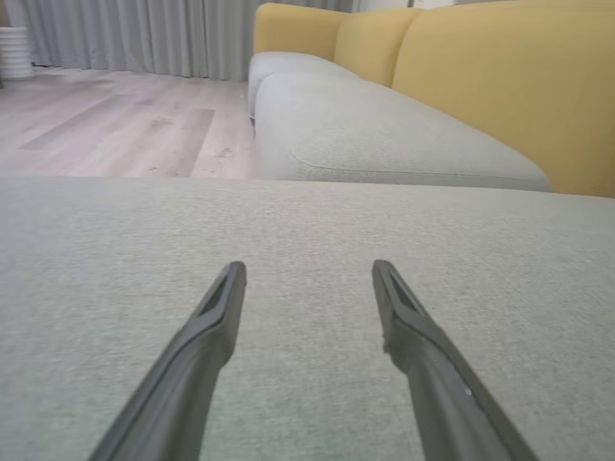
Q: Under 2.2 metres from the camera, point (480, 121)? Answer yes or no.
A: Yes.
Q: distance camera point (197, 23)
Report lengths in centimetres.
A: About 304.4 centimetres.
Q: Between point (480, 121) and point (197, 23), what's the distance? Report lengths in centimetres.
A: About 308.8 centimetres.
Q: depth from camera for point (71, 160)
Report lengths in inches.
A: About 48.9 inches.
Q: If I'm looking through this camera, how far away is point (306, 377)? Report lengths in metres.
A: About 0.145 metres.
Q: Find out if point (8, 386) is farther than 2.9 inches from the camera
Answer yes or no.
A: Yes.
